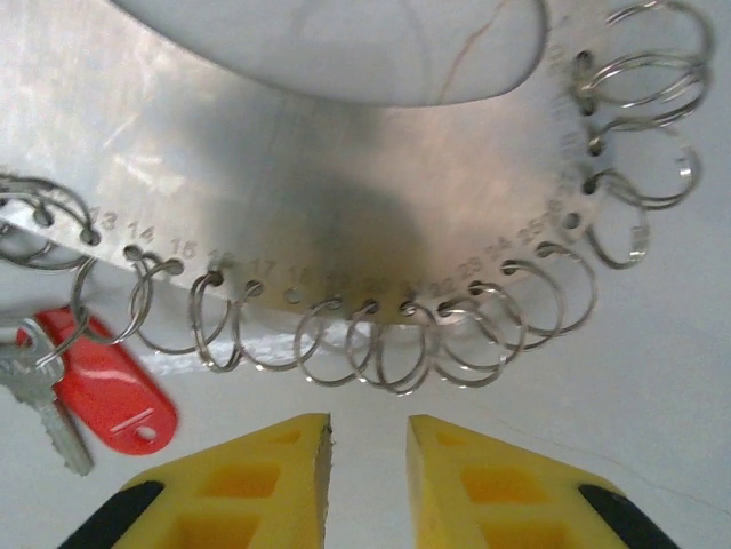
Which way, right or left, must a person slide the red-tagged key at 105,388 in this image to put it in line with the gripper?
=> right
Which horizontal side of the small key at 31,382 does the robot's hand occupy in the photo?
=> right
